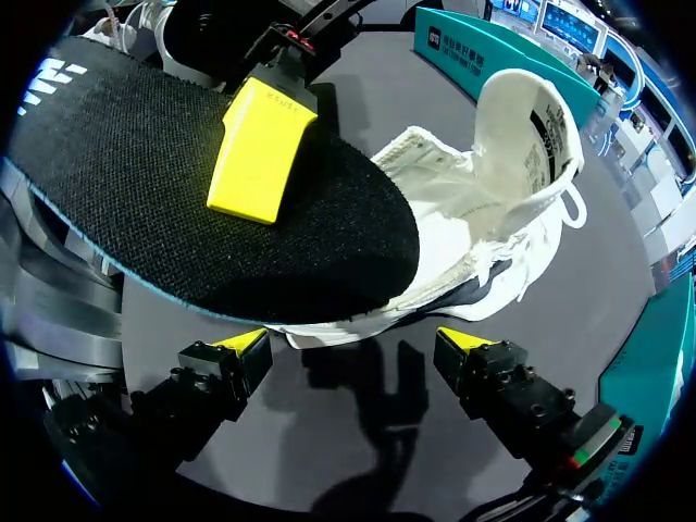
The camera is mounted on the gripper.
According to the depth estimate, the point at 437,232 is 18.7cm from the camera.
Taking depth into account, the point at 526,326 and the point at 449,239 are 12.1cm apart.
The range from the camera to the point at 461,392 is 7.0cm.
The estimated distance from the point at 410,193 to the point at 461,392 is 12.2cm.
